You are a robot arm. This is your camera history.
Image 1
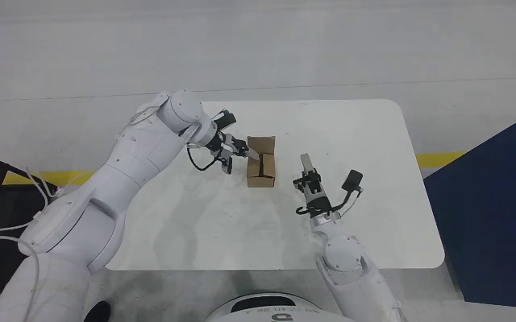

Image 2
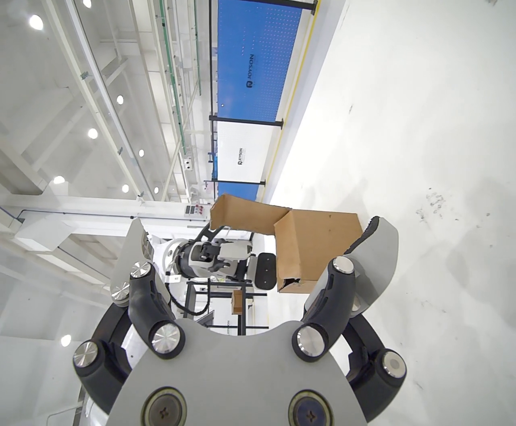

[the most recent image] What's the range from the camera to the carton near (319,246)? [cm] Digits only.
20.8

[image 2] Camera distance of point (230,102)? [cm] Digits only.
253.0

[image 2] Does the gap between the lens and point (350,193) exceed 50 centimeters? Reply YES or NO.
NO

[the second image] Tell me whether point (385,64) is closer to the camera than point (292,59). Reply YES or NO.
YES

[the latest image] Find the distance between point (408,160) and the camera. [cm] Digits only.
16.4

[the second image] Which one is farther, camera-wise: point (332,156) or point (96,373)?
point (332,156)

